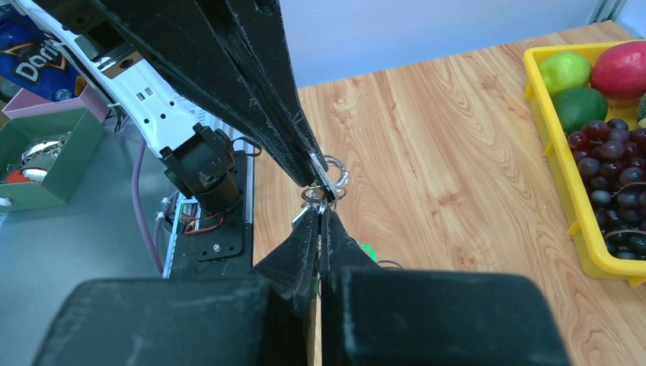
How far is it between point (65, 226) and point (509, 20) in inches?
35.73

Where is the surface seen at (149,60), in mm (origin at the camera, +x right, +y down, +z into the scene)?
(-64, -45, 122)

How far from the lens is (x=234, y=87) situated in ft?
0.344

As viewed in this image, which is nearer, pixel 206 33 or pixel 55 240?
pixel 206 33

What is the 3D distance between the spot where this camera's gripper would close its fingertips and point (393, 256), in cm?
30.1

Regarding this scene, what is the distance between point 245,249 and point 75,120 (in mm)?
501

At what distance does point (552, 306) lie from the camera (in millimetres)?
354

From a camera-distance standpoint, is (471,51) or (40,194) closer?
(40,194)

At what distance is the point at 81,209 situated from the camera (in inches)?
22.27

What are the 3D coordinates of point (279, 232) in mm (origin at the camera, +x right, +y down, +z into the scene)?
(-58, 74, 474)

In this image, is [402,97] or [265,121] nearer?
[265,121]

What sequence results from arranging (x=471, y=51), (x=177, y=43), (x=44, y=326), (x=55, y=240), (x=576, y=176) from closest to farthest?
1. (x=177, y=43)
2. (x=576, y=176)
3. (x=44, y=326)
4. (x=55, y=240)
5. (x=471, y=51)

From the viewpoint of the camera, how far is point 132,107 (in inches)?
13.91

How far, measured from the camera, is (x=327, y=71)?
700 millimetres

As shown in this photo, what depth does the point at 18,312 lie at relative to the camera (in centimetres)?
46.3

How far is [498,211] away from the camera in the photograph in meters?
0.433

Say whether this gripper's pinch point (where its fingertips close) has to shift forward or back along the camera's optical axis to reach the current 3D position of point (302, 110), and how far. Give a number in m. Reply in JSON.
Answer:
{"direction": "back", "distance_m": 0.025}

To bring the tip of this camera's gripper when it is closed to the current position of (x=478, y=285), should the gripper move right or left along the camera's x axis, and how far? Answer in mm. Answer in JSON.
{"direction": "right", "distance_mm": 22}

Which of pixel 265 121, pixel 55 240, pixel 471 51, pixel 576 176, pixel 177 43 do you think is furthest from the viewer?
pixel 471 51

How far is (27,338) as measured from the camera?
43.6 cm

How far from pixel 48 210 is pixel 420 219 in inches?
25.09

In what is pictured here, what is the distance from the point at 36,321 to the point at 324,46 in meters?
0.650

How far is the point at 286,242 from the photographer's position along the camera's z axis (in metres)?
0.104

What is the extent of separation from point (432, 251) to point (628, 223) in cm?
20.6

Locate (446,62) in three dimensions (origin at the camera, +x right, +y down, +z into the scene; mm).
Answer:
(249, -233, 636)

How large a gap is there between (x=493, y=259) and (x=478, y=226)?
0.047 metres

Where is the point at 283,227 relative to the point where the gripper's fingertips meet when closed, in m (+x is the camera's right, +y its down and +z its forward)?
(-0.048, 0.050, 0.328)
